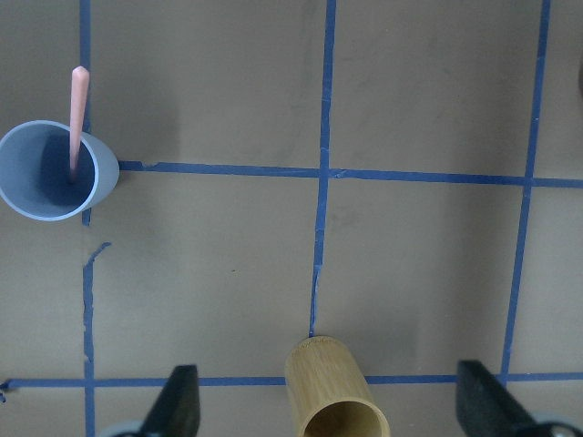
Relative to the hand, does the bamboo cylinder fall on the left or right? Use a full sentence.
The bamboo cylinder lies to the gripper's right.
how far away is the bamboo cylinder from the camera in this shot
Measure in cm. Use a full sentence.
From the lens, the bamboo cylinder is about 36.4 centimeters away.
